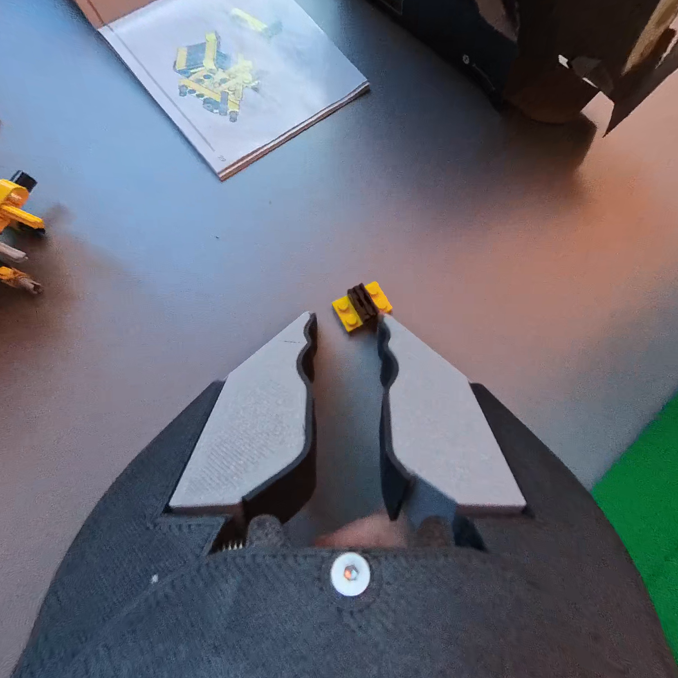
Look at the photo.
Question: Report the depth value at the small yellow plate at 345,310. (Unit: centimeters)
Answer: 15.4 centimeters

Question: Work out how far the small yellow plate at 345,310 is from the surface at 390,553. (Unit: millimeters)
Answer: 113 millimeters

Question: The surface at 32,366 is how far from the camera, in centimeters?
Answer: 14.8 centimeters

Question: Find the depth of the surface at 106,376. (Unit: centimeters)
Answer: 14.8 centimeters

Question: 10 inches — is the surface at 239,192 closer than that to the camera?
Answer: yep

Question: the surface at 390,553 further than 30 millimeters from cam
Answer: yep

